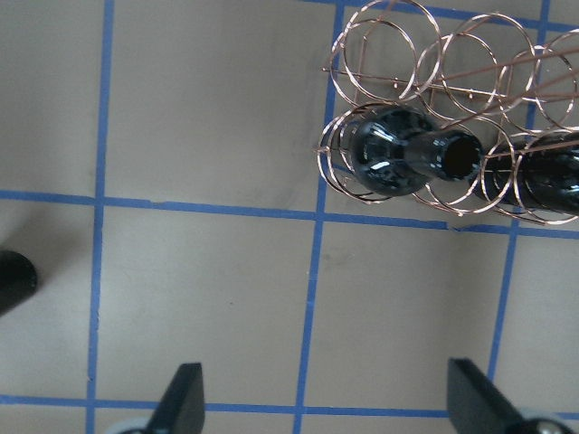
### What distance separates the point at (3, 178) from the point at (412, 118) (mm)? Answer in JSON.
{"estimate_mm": 425}

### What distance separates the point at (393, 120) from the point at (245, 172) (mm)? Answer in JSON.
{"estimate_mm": 210}

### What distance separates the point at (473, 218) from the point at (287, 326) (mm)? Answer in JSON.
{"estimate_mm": 257}

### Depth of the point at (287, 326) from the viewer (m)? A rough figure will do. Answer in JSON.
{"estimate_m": 0.50}

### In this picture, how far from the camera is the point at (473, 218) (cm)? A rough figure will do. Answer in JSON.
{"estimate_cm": 50}

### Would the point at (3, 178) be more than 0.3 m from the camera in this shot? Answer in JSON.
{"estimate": true}

